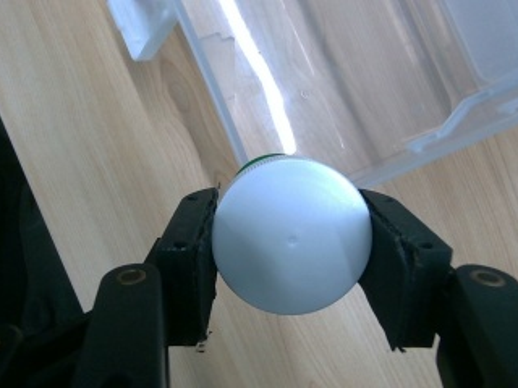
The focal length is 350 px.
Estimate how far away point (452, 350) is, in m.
0.07
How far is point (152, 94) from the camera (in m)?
0.27
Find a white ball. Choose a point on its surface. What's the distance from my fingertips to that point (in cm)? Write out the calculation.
Where the fingertips would meet: at (282, 214), depth ≈ 11.2 cm
White ball: at (290, 246), depth ≈ 8.5 cm
Forward = object depth − fingertip depth = 8.5 − 11.2 = -2.7 cm
Right of the fingertips ≈ 0.0 cm
Down from the fingertips ≈ 0.6 cm
Distance = √(forward² + right² + down²) = √((-2.7)² + 0.0² + 0.6²) = 2.8 cm
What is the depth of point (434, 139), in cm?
27.9
